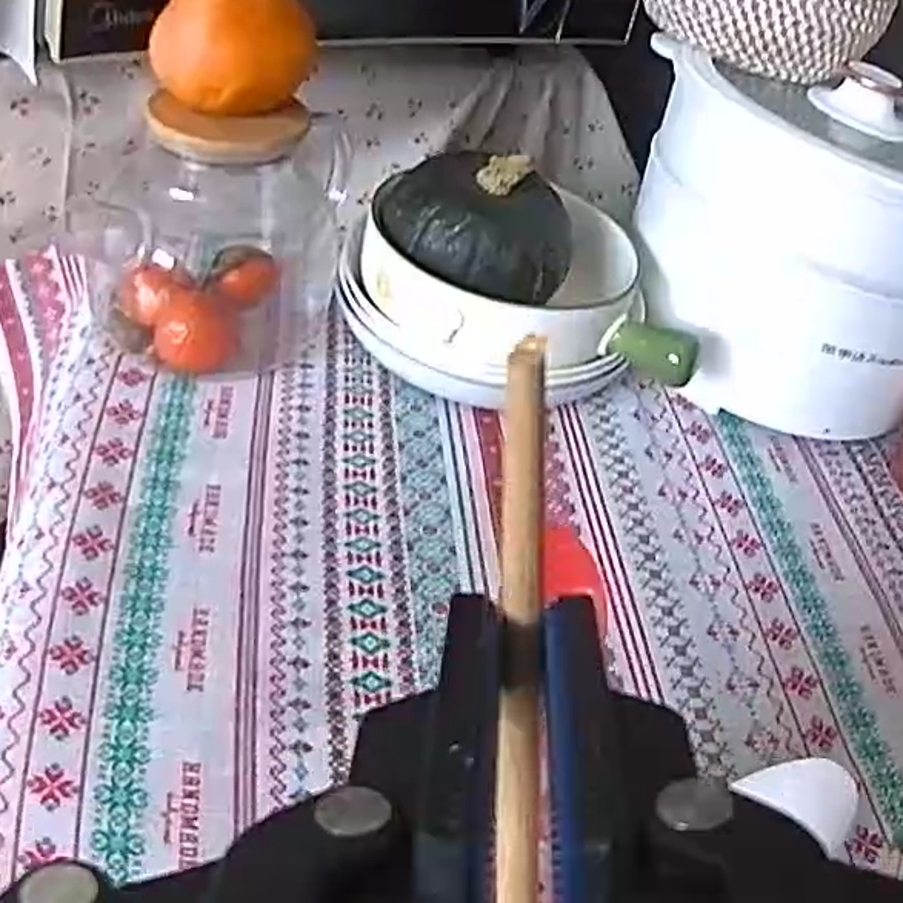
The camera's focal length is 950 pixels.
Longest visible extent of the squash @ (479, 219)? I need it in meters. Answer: It measures roughly 0.104 m.
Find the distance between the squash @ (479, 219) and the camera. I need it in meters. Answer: Roughly 0.460 m from the viewpoint.
